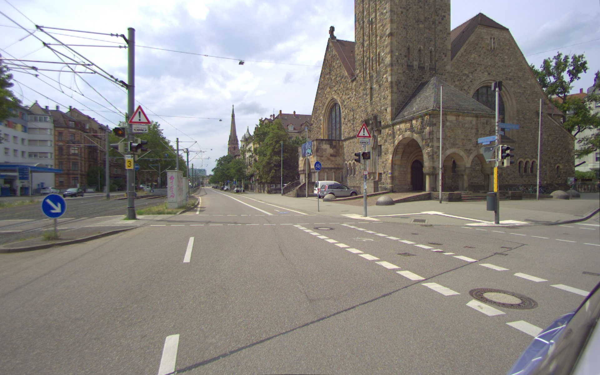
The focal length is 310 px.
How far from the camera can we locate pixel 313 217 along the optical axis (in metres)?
14.9

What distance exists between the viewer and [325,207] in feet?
68.5

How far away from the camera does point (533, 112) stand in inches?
1430

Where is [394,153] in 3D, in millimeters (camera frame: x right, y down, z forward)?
(9138, -2686, 28804)

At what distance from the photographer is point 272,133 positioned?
5113cm

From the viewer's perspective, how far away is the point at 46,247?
22.9ft

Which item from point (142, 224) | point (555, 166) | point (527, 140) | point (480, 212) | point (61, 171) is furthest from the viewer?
point (61, 171)

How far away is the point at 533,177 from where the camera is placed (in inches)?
1431

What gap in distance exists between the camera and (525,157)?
3602 cm

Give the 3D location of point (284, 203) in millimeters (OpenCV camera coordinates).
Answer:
(-981, 1564, 25843)

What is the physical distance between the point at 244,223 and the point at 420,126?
19.1m

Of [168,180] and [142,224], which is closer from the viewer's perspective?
[142,224]

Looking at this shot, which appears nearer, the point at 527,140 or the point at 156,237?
the point at 156,237

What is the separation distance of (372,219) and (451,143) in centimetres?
1400

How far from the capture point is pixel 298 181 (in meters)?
43.9

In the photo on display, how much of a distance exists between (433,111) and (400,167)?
263 inches

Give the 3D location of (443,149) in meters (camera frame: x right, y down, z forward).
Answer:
(10.00, -2.24, 21.04)

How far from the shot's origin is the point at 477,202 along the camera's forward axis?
2032cm

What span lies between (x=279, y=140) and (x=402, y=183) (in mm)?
26314

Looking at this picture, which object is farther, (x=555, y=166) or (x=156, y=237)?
(x=555, y=166)

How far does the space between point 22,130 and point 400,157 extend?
277 ft

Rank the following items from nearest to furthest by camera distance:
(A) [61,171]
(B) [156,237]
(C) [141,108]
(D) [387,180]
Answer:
(B) [156,237]
(C) [141,108]
(D) [387,180]
(A) [61,171]

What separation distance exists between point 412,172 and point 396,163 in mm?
2288
